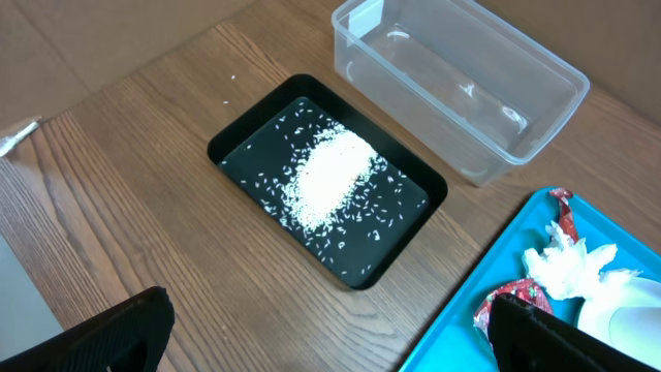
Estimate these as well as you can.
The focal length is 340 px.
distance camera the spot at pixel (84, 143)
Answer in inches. 17.9 in
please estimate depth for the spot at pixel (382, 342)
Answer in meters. 0.382 m
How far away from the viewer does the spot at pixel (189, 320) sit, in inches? 14.9 in
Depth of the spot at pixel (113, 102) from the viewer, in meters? 0.484 m
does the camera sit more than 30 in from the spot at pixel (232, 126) No
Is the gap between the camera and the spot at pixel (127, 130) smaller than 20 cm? No
